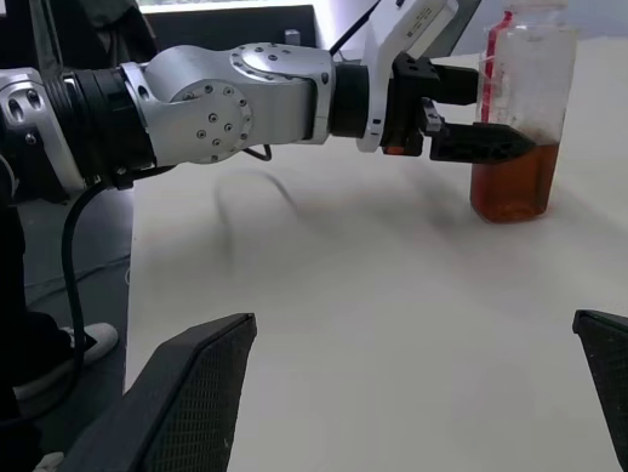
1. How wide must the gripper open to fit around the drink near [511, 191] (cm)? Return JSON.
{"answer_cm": 6.5}
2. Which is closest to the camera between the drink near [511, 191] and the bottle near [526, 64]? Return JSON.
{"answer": "bottle"}
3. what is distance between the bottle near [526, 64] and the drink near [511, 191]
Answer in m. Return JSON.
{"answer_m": 0.090}
